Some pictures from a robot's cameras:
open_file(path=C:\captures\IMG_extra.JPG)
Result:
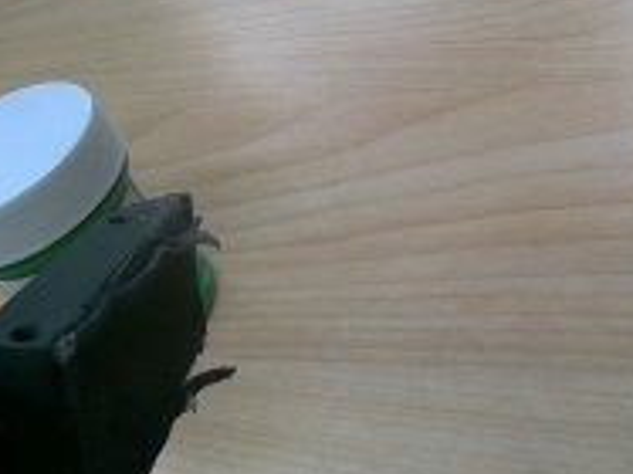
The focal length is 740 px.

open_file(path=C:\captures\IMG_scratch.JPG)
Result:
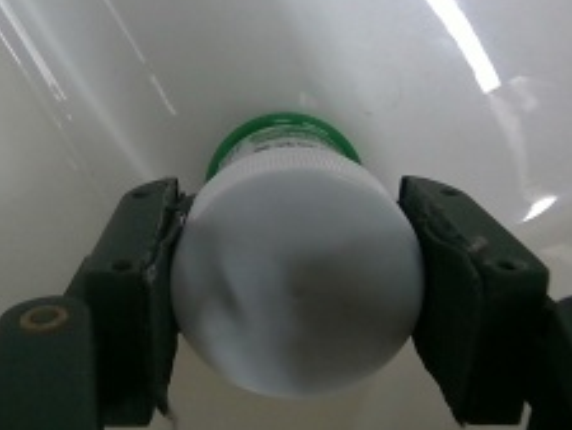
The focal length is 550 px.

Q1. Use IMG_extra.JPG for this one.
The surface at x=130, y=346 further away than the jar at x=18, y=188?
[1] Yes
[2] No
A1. 2

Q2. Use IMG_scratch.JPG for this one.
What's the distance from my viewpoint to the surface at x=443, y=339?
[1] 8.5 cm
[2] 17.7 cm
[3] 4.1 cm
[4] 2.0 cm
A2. 1

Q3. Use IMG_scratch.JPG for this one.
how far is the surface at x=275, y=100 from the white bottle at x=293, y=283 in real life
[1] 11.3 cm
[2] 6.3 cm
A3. 2

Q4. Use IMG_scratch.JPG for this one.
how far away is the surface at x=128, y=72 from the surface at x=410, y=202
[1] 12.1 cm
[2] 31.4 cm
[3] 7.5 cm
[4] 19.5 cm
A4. 3

